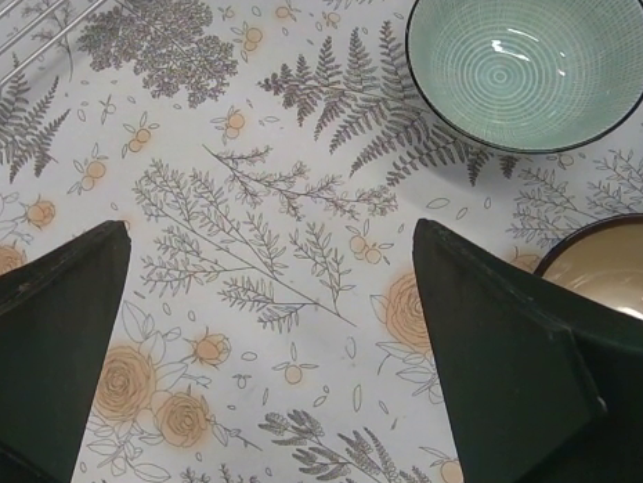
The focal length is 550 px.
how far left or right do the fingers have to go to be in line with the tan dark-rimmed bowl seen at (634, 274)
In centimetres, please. 16.4 cm to the right
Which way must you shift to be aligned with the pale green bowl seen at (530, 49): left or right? right
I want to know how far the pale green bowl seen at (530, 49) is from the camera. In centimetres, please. 29.7 cm
